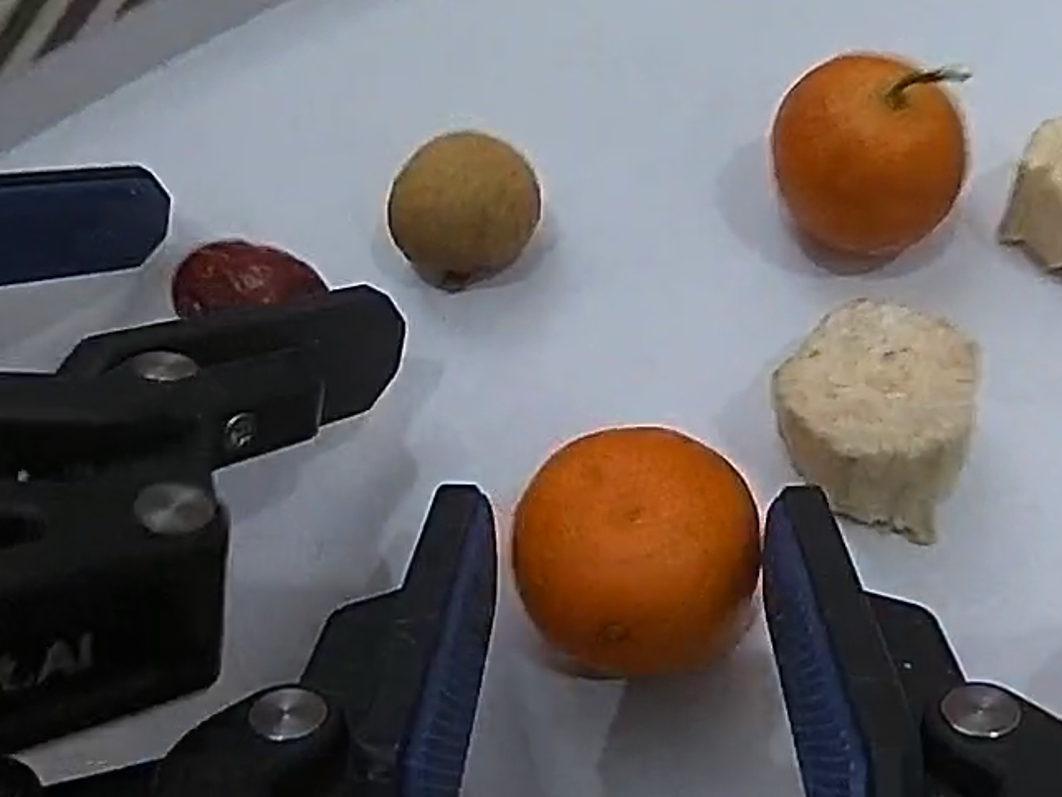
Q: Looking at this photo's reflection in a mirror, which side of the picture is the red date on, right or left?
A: Right
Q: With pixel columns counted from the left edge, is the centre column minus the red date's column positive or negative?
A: Positive
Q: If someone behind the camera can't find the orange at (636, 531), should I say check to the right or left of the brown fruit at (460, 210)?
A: Right
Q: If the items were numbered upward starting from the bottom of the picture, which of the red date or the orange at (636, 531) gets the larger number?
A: The red date
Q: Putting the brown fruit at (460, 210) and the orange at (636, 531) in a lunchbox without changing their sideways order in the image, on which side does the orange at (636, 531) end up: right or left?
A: Right
